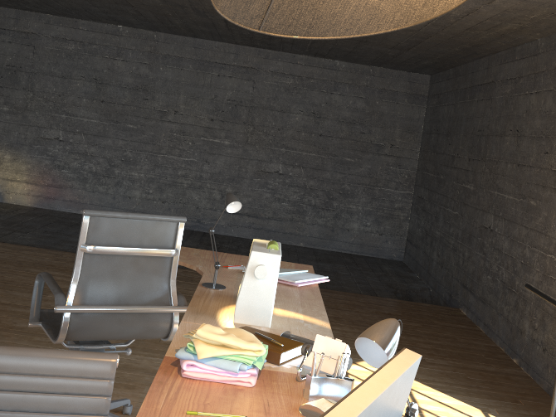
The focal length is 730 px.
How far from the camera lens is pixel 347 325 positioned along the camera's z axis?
5.96m

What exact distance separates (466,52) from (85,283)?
531 cm

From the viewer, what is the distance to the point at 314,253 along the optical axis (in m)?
9.76

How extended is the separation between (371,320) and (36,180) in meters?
5.69

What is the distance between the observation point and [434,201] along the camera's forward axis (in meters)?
8.80

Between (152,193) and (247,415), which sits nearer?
(247,415)

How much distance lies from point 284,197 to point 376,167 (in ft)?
4.37

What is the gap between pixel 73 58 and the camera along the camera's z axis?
9879 mm

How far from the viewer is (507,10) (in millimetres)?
4911

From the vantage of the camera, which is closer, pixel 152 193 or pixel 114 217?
pixel 114 217

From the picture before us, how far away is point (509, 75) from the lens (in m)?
6.47

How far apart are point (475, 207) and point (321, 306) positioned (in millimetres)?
4278

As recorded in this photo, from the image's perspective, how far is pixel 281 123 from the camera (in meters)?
9.99

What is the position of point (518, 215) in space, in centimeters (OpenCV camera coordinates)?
(193, 6, 588)

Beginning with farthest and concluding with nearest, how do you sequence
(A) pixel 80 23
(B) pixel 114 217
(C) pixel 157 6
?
(A) pixel 80 23 > (C) pixel 157 6 > (B) pixel 114 217

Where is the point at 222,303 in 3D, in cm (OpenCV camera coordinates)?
(-22, 37, 298)

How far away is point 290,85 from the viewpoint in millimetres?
9944

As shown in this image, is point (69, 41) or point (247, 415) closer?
point (247, 415)

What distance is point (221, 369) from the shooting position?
2089mm

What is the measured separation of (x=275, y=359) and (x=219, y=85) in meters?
7.95

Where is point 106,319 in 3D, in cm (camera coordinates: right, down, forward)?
(-69, 44, 308)

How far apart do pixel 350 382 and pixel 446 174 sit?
6581 mm

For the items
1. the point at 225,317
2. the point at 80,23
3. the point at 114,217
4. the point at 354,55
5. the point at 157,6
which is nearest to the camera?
the point at 225,317
